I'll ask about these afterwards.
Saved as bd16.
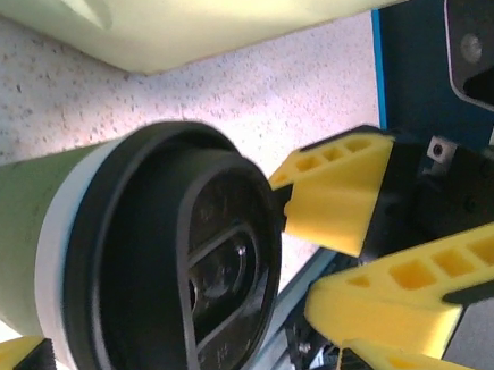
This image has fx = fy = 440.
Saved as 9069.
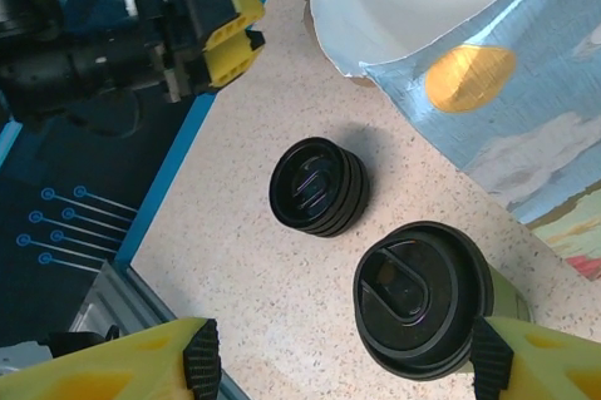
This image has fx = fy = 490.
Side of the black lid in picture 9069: right.
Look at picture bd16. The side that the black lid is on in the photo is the left.
